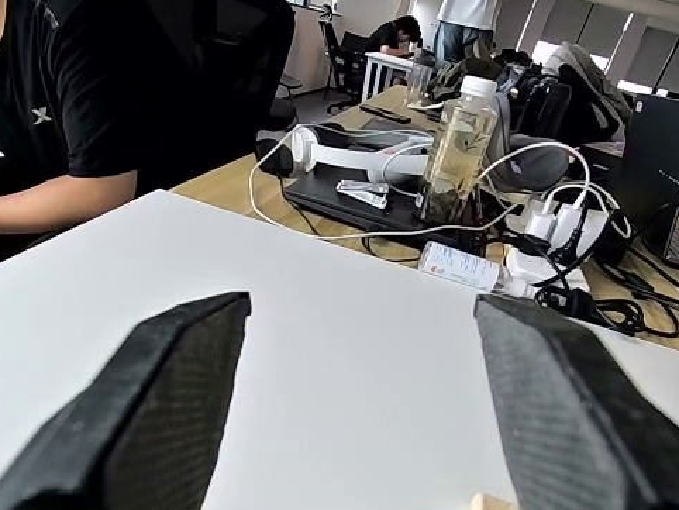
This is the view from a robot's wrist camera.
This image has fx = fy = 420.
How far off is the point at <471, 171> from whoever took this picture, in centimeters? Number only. 54.6
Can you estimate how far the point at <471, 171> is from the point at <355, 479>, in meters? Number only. 0.417
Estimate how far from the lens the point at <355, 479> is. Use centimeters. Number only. 24.5
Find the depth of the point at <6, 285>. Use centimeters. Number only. 35.2
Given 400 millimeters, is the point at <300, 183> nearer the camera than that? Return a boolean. False
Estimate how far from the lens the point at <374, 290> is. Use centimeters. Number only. 44.1
